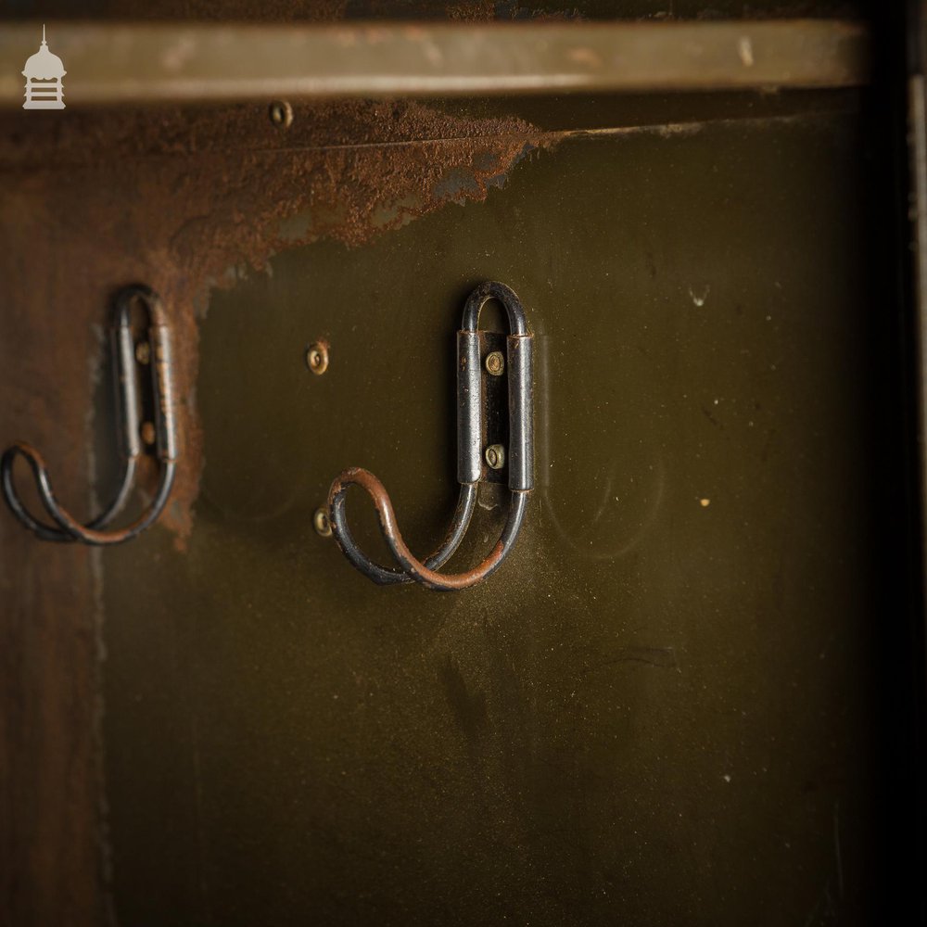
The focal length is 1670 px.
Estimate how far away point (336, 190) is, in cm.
49.5
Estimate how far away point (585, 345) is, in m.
0.447
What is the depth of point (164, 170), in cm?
54.5
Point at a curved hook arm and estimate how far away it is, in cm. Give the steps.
Position in the image: (400, 545)
Edges: (332, 515), (504, 558)
Span in pixels = sqrt((504 - 332)**2 + (558 - 515)**2) = 177 px
True span ~ 4.8 cm
Depth = focal length * true span / span in pixels = 1670 * 4.8 / 177 = 45.3 cm
